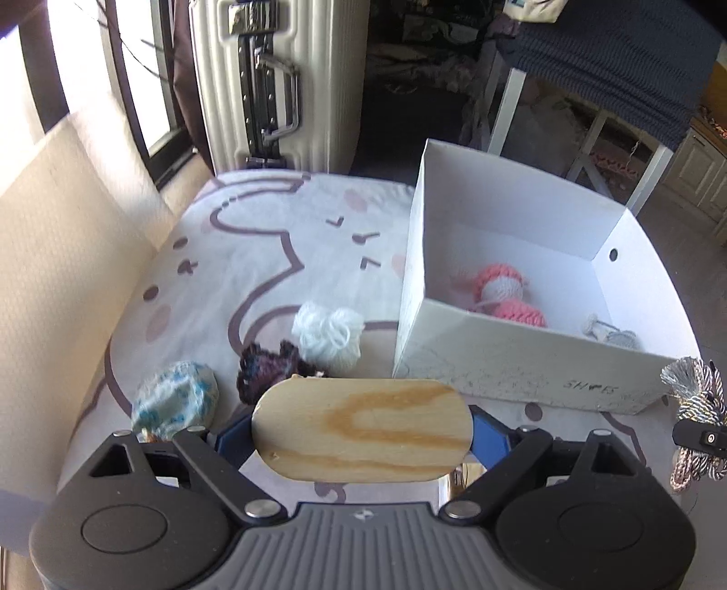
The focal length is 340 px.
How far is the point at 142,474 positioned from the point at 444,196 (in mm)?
433

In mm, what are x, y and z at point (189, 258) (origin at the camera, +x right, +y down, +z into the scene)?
(-216, -79, 364)

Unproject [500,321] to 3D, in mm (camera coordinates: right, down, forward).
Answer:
(78, -1, 193)

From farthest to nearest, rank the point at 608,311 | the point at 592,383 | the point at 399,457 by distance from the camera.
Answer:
the point at 608,311 → the point at 592,383 → the point at 399,457

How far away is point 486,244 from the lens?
41.0 cm

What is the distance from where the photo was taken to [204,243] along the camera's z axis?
37.9cm

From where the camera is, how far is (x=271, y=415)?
0.115m

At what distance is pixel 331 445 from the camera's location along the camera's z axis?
111 millimetres

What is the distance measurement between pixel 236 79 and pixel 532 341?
0.487 metres

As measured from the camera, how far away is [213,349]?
29.6 cm

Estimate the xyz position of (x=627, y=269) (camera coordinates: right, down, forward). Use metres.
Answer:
(0.331, -0.070, 0.339)

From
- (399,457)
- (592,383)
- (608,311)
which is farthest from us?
(608,311)

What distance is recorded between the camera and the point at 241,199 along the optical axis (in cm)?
43.0

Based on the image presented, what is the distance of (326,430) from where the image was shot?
11.2cm

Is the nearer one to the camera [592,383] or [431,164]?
[592,383]

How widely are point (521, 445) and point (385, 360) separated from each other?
0.216 meters

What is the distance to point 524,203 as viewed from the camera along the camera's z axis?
38.6 cm

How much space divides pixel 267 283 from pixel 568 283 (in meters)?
0.353

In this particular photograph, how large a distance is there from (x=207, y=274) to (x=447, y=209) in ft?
1.015

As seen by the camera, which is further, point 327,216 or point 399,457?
point 327,216

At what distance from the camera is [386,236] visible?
0.394 meters

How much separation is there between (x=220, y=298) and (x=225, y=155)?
0.296 m

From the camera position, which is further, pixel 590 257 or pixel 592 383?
pixel 590 257
